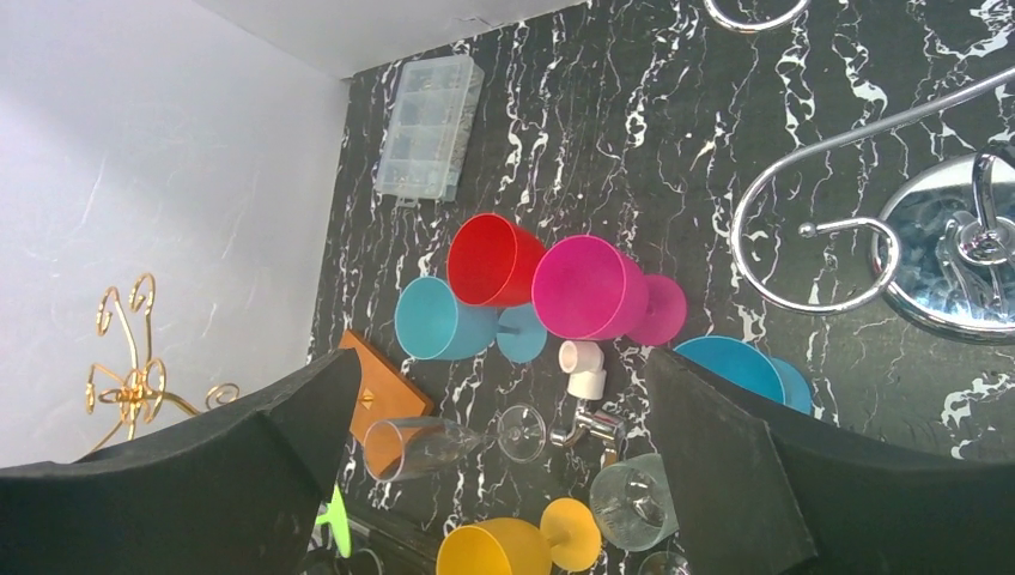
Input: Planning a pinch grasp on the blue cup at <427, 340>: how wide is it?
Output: 104 mm
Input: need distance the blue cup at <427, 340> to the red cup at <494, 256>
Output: 111 mm
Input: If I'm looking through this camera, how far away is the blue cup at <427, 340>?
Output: 537 mm
